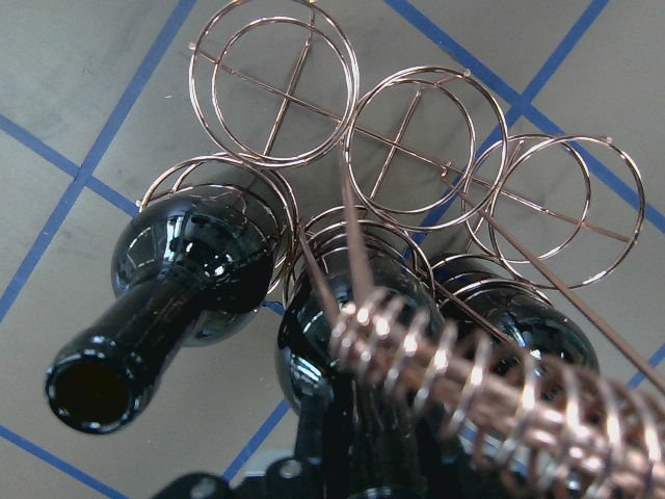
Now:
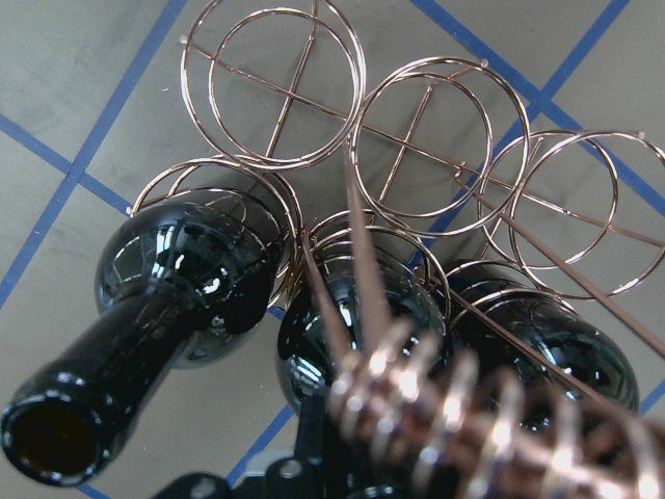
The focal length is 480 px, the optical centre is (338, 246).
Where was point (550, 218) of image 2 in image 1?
[532, 215]
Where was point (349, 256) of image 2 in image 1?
[344, 247]
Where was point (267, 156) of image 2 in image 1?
[265, 154]
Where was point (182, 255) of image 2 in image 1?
[190, 242]
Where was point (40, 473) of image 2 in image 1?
[80, 423]
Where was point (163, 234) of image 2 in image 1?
[172, 224]
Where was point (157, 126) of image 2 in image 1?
[161, 131]
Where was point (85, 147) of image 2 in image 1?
[92, 151]
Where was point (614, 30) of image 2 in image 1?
[588, 39]
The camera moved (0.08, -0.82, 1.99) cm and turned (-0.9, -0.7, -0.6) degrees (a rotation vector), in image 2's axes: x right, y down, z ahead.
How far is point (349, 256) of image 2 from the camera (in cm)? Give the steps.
Same point in image 1: (344, 247)
Lens distortion: small
Without the rotation = (344, 247) rotated by (0.9, 0.7, 0.6) degrees = (350, 240)
Disparity in y = 240 - 256 = -16 px
Pixels from centre = 240 - 246 = -6 px
Depth = (focal length × move down - pixels from centre × move ahead) / disparity = (480 × (-0.82) - (-6) × 1.99) / (-16) = (-393.6 - (-11.94)) / (-16) = -381.66 / (-16) = 23.9 cm
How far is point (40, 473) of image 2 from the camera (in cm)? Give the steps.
Same point in image 1: (80, 423)
Lens distortion: small
Without the rotation = (80, 423) rotated by (0.9, 0.7, 0.6) degrees = (87, 411)
Disparity in y = 411 - 473 = -62 px
Pixels from centre = 411 - 246 = 165 px
Depth = (focal length × move down - pixels from centre × move ahead) / disparity = (480 × (-0.82) - 165 × 1.99) / (-62) = (-393.6 - 328.35) / (-62) = -721.95 / (-62) = 11.6 cm
